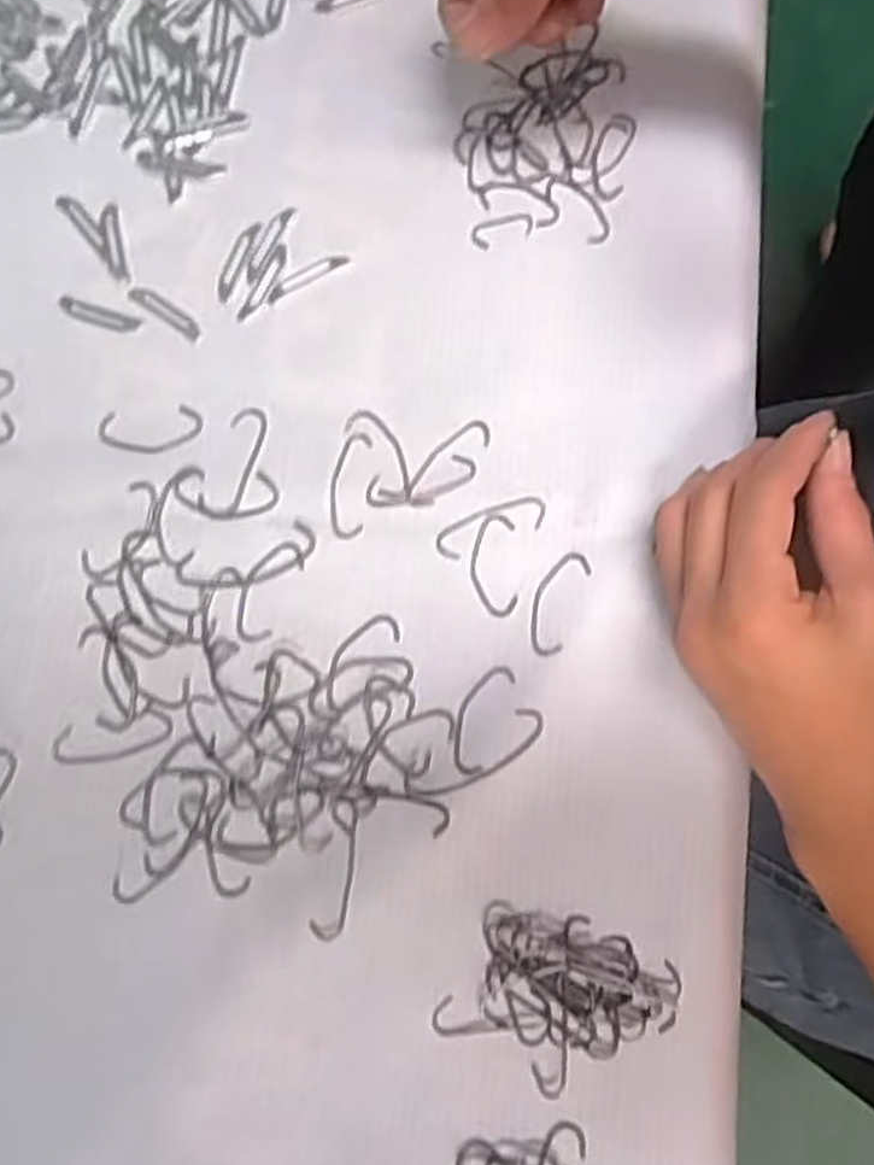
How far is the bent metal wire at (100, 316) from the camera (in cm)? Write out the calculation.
Opposite edges: (58, 304), (139, 328)
Real size ≈ 3.2 cm
Size in the image = √((139 − 58)² + (328 − 304)²) = 84 px
Focal length ≈ 940 px
Distance = focal length × real size / size in the image = 940 × 3.2 / 84 = 35.8 cm
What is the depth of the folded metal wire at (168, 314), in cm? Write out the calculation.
Opposite edges: (129, 288), (199, 335)
Real size ≈ 3.2 cm
Size in the image = √((199 − 129)² + (335 − 288)²) = 84 px
Distance = focal length × real size / size in the image = 940 × 3.2 / 84 = 35.8 cm
